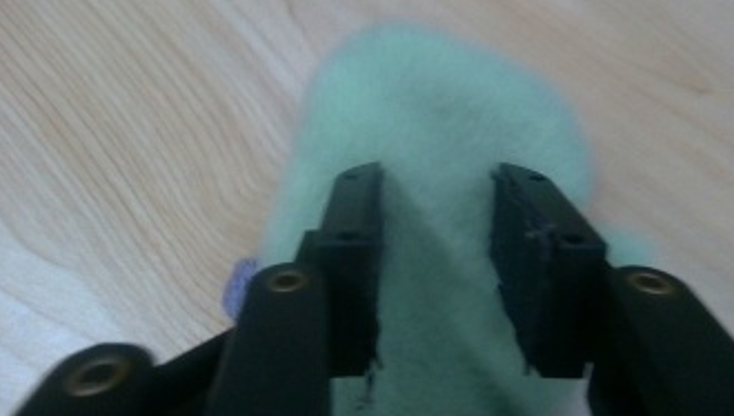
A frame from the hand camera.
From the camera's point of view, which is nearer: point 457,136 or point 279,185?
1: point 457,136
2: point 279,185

1

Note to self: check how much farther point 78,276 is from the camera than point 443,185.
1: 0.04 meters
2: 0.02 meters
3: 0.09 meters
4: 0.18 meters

2

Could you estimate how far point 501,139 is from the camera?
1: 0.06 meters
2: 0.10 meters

2

